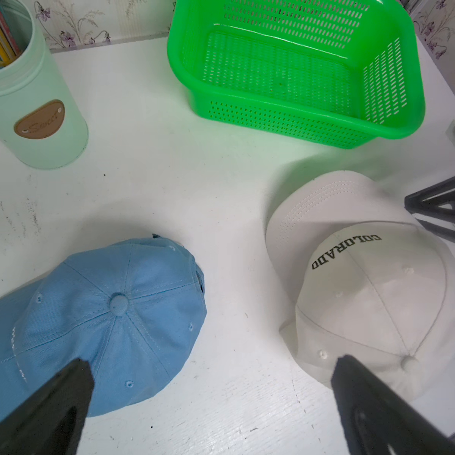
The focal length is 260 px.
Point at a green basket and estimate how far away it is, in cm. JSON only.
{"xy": [308, 70], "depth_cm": 48.2}
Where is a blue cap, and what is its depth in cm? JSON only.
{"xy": [116, 310], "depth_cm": 22.0}
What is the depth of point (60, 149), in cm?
33.7
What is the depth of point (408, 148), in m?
0.47
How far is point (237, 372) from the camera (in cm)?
33.1
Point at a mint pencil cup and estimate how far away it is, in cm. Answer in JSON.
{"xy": [20, 100], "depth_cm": 25.3}
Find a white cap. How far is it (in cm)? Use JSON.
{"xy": [369, 273], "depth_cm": 24.2}
